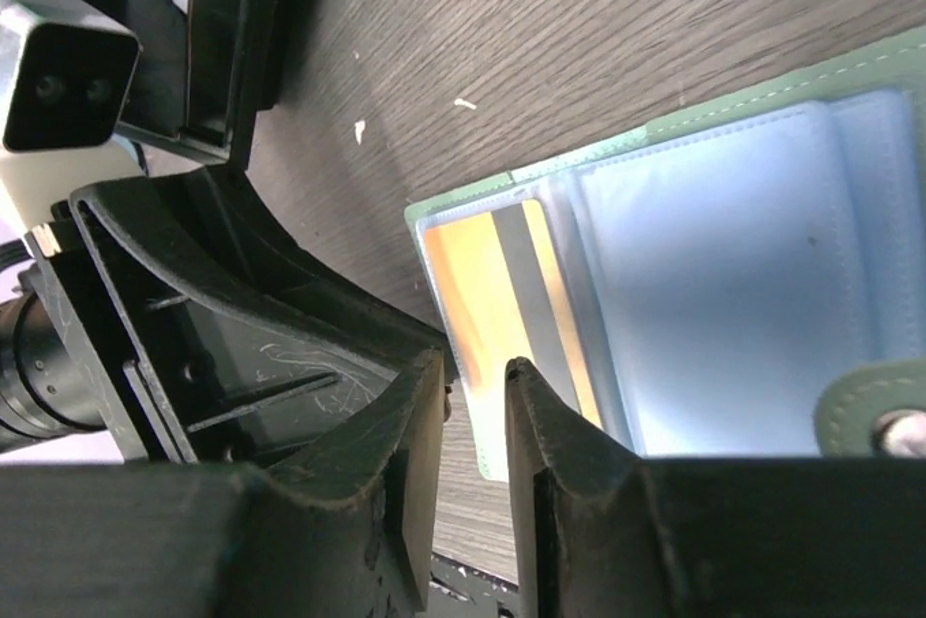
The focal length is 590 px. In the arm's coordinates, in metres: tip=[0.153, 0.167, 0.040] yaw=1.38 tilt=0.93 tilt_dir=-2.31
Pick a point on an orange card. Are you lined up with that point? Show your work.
Orange card: pixel (479, 292)
Going straight down, the gripper lands at: (550, 333)
Gap right in the picture: about -0.029 m
Gap up in the picture: about 0.004 m
Picture right, in the arm's axes = (cos(yaw), sin(yaw)) = (cos(1.38), sin(1.38)) = (0.190, 0.982)
Picture up, in the arm's axes = (-sin(yaw), cos(yaw)) = (-0.982, 0.190)
Move = gap right * picture right + gap up * picture up = -0.029 * (0.190, 0.982) + 0.004 * (-0.982, 0.190) = (-0.009, -0.028) m
New position = tip + move = (0.153, 0.167) + (-0.009, -0.028) = (0.144, 0.139) m
Length of the move = sqrt((-0.009)^2 + (-0.028)^2) = 0.029 m
Lined up (within 0.02 m)? 0.029 >= 0.02, so no
